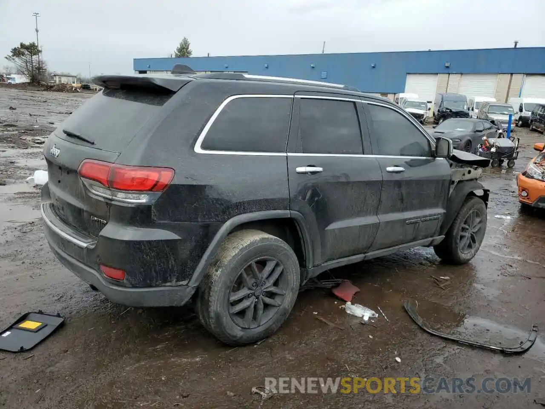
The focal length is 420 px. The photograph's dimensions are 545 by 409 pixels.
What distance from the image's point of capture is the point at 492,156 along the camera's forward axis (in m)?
13.4

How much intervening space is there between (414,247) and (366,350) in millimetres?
1506

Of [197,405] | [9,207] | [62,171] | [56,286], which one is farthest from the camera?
[9,207]

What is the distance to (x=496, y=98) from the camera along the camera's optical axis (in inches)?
1486

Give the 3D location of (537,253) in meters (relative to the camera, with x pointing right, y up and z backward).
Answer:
(3.59, -0.67, -5.64)

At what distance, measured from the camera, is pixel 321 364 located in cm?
297

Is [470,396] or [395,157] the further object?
[395,157]

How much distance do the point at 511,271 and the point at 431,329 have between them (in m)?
2.10

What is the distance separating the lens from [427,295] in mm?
4195

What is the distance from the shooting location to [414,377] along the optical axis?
290cm

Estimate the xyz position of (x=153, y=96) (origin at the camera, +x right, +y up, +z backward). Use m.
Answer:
(-0.81, 0.73, -2.84)

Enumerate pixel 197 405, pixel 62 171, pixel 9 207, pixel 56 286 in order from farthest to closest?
pixel 9 207 → pixel 56 286 → pixel 62 171 → pixel 197 405

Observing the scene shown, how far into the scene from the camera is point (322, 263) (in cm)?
347

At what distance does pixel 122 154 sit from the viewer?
2.56 meters

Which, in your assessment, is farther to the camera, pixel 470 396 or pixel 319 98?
pixel 319 98

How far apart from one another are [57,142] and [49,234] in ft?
2.30

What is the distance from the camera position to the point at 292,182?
3074 mm

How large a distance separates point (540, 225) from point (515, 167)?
26.5ft

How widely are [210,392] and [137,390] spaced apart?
45 cm

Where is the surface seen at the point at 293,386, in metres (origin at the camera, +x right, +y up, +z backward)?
(0.14, -1.19, -2.73)

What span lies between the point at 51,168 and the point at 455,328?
11.7ft

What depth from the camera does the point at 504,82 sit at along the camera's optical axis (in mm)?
37094
